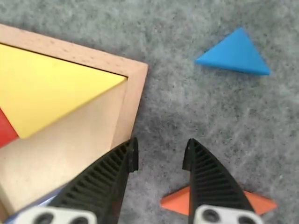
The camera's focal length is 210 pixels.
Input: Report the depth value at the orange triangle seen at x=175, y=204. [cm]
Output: Roughly 13.5cm from the viewpoint.
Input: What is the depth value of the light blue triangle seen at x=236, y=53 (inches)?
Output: The light blue triangle seen at x=236, y=53 sits about 5.1in away.
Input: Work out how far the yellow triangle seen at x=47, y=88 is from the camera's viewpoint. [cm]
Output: The camera is 12.5cm from the yellow triangle seen at x=47, y=88.
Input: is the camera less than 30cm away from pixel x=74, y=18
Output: yes
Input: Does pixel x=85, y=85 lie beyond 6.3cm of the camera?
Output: yes
